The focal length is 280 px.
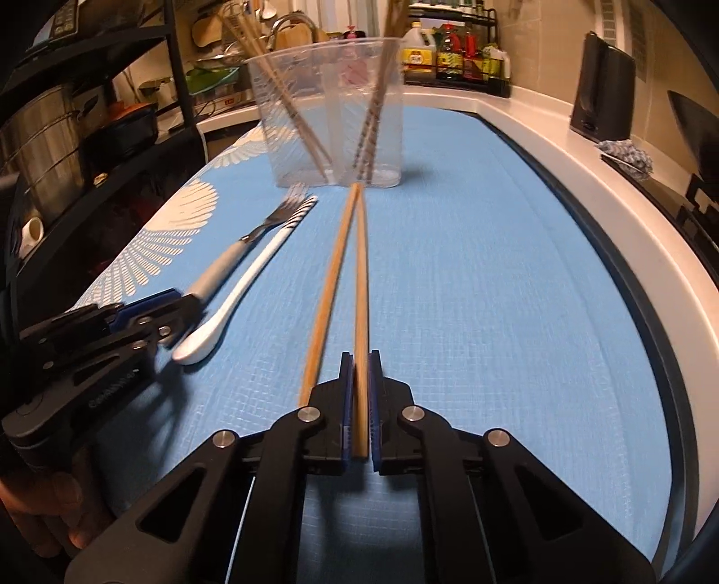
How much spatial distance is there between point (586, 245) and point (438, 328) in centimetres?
18.6

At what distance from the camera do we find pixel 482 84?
2.502ft

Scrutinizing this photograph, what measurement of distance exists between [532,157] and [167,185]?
39.21 inches

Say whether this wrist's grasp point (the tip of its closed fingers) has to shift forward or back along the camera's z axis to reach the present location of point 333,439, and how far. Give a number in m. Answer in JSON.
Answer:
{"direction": "back", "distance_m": 0.058}

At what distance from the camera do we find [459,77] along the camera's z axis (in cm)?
76.0

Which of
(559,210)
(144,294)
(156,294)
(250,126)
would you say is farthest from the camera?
(250,126)

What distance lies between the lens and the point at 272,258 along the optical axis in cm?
19.6

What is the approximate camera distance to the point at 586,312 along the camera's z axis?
14.2 cm

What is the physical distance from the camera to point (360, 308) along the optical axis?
0.158 metres

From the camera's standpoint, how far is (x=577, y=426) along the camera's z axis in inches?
3.75

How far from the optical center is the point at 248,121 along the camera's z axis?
0.635m

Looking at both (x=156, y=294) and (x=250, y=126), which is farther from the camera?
(x=250, y=126)

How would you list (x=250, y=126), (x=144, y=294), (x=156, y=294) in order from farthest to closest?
(x=250, y=126)
(x=144, y=294)
(x=156, y=294)

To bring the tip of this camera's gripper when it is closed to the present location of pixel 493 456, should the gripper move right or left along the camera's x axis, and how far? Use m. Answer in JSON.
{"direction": "right", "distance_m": 0.035}

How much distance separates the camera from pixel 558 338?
132 mm

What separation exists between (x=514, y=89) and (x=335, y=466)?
1120 millimetres

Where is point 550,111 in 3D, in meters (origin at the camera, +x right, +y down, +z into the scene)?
(0.586, -0.561, 0.552)

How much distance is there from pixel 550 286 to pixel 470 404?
0.358 feet

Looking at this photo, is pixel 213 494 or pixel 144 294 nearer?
pixel 213 494

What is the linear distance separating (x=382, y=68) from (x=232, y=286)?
0.720ft

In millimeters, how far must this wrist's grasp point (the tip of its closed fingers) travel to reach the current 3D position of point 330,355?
19

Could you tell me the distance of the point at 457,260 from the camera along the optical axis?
0.183 meters

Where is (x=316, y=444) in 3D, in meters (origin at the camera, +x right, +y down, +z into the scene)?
(-0.012, 0.043, 0.069)

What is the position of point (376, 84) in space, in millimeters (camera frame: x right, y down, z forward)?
(15, -186, 193)

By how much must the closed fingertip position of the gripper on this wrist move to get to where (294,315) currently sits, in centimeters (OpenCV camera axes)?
(-3.9, -2.4, 2.9)

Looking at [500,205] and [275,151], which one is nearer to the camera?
[500,205]

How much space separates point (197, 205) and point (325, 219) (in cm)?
18.5
